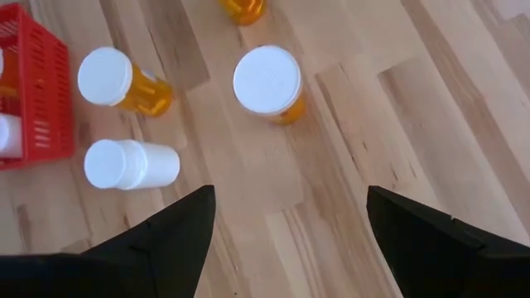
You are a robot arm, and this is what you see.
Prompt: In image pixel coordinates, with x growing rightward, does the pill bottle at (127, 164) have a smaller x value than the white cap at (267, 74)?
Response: Yes

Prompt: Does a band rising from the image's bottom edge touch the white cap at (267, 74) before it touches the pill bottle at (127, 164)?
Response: No

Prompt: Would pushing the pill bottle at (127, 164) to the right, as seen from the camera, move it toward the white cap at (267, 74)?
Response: Yes

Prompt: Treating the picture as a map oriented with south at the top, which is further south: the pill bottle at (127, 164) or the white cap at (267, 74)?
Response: The white cap

